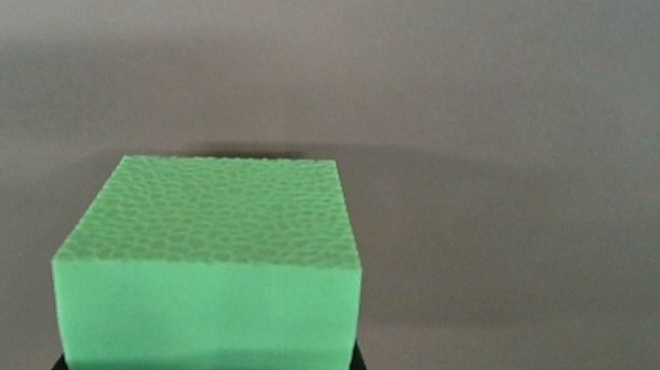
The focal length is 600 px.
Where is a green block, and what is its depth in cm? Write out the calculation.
Location: (207, 272)
Endpoints: (59, 326), (355, 333)
Apparent size = √((355 - 59)² + (333 - 326)²) = 296 px
Physical size ≈ 5.9 cm
Depth = focal length · physical size / apparent size = 600 · 5.9 / 296 = 12.0 cm
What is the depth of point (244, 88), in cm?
18.7
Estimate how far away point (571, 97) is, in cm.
18.5
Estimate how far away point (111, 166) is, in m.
0.198
